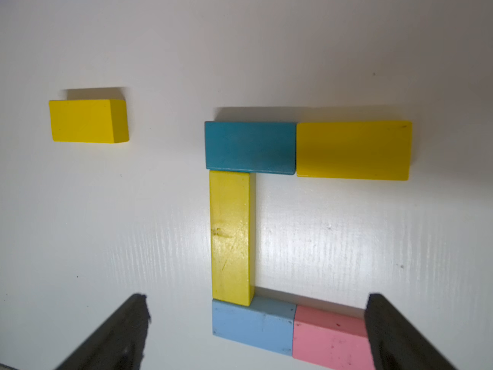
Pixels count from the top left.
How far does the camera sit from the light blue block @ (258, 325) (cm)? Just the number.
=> 17.8
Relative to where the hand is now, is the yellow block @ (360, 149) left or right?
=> right
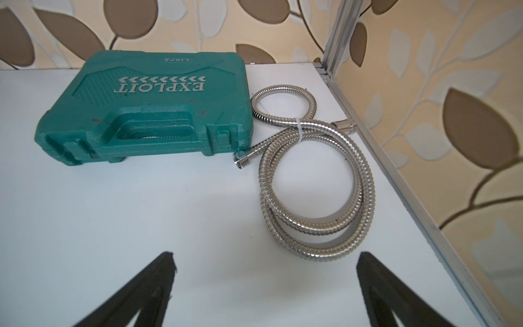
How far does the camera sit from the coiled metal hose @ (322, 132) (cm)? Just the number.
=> 29.3
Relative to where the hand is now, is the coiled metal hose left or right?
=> right
